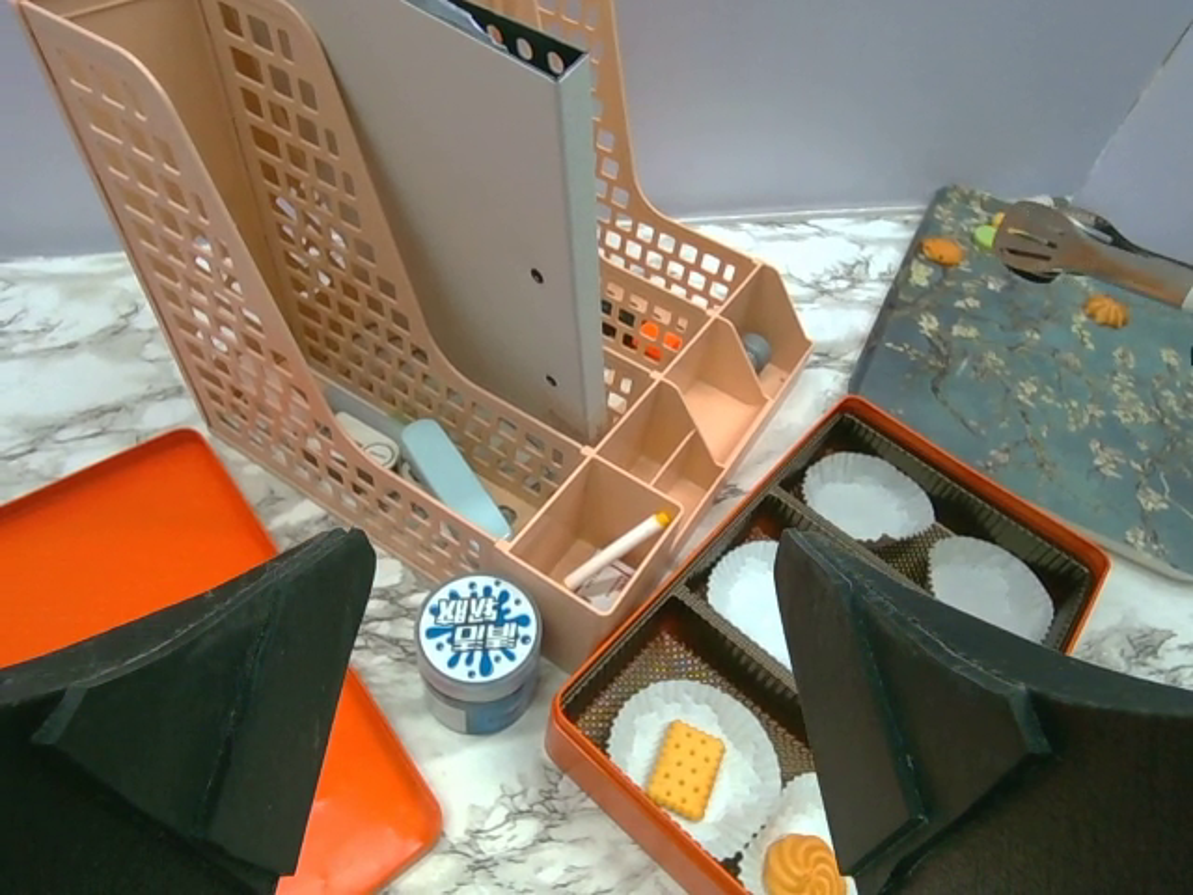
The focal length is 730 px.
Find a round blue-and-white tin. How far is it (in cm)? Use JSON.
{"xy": [479, 644], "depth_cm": 36.5}
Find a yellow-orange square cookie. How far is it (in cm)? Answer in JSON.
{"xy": [686, 767], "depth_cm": 39.2}
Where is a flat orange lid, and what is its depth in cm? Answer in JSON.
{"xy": [112, 560], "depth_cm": 43.5}
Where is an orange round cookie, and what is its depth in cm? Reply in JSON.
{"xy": [804, 867], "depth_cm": 36.5}
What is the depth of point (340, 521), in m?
0.473
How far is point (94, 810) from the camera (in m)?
0.069
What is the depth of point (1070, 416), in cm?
61.9
